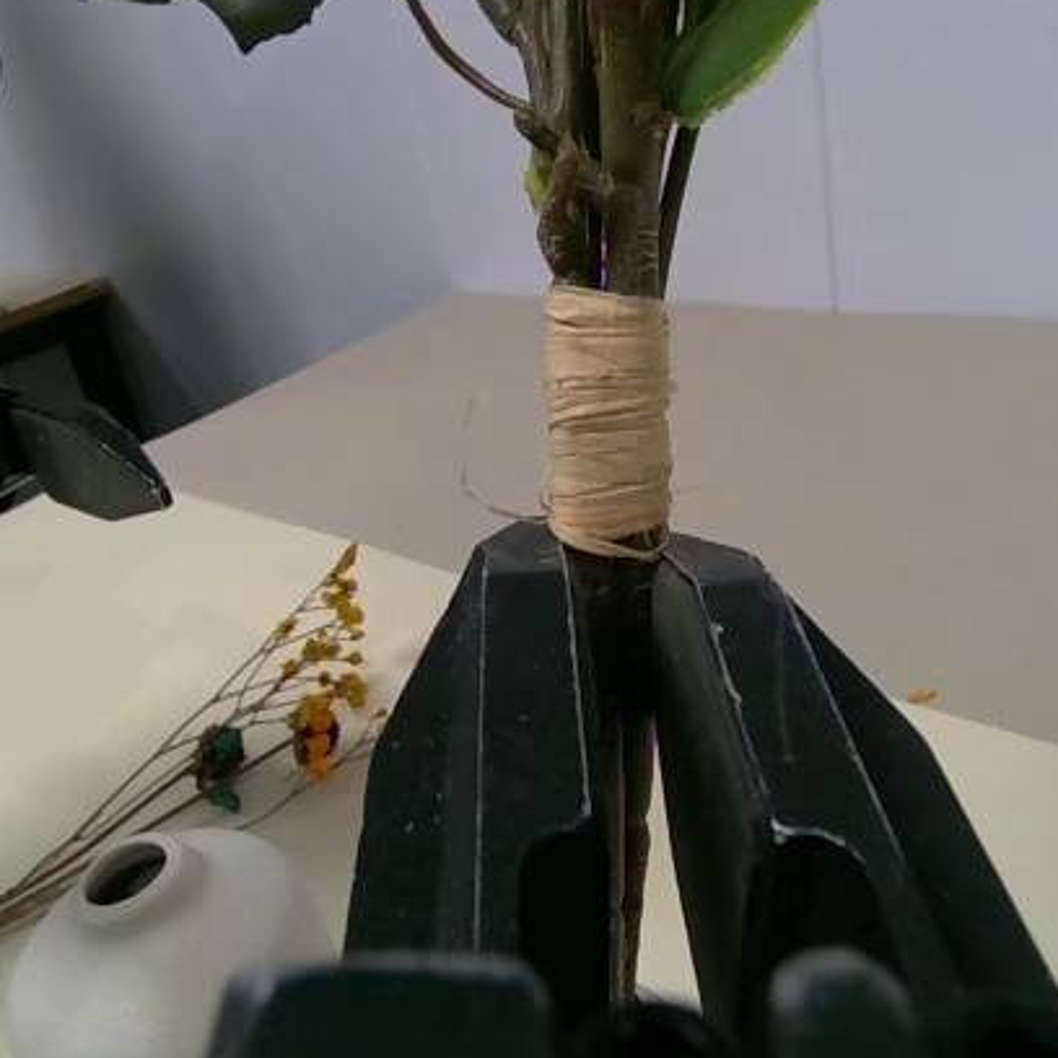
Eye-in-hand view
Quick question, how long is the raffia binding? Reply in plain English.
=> Along its longest axis, the raffia binding measures 2 cm.
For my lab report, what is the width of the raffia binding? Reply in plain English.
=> The estimated width of the raffia binding is 1 cm.
